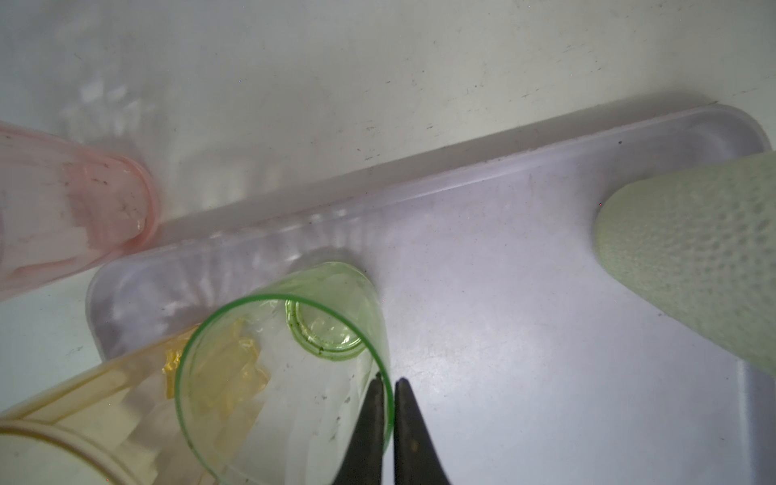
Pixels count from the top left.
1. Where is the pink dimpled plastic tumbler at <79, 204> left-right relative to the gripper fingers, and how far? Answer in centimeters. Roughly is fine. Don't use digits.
thirteen centimetres left
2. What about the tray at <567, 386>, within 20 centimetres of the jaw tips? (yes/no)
yes
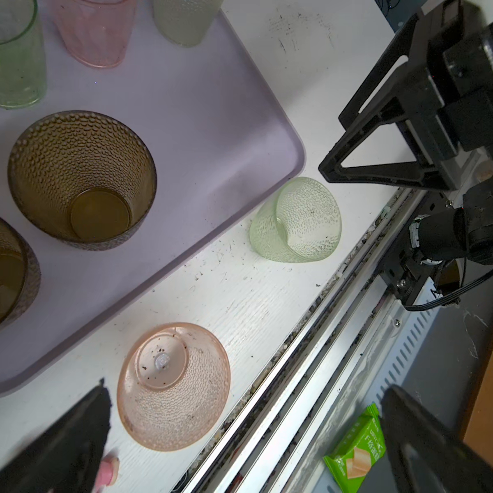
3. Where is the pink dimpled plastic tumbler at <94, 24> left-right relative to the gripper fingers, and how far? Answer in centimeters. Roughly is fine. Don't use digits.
twelve centimetres left
